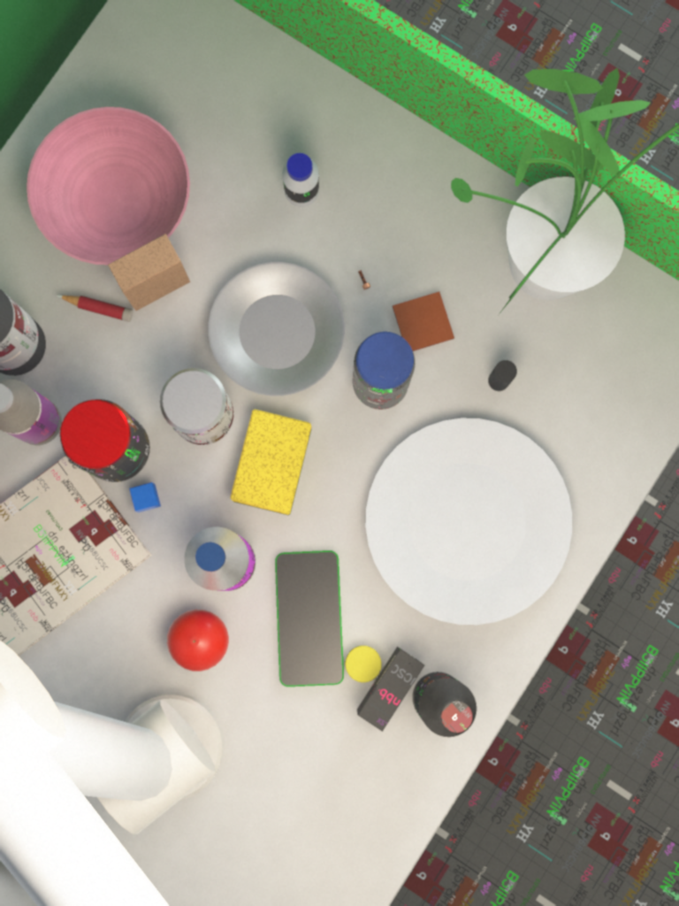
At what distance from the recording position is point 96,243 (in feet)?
4.888

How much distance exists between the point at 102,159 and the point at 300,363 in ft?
1.146

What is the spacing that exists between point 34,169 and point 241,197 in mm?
246

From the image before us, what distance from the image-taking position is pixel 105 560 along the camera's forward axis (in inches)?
56.63

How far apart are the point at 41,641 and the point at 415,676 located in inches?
17.31

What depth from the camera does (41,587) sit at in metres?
1.435

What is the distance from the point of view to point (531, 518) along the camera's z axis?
4.787 ft

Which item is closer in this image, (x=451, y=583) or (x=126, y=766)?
(x=126, y=766)

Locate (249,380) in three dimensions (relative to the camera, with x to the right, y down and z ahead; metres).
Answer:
(-0.107, -0.087, 1.467)

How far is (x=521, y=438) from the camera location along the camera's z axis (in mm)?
1456

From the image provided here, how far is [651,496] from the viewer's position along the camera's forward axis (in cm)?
228.7

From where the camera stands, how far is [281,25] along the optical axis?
151.9 centimetres

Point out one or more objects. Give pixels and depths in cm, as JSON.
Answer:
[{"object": "marker", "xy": [99, 307], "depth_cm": 147.8}, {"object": "cylinder", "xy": [363, 664], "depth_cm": 142.4}]

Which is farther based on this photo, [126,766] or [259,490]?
[259,490]

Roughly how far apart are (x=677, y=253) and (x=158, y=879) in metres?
0.934

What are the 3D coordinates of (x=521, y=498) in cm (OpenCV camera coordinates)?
(21.5, 5.4, 146.4)

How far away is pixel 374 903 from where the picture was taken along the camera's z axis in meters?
1.414

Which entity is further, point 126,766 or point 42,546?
point 42,546
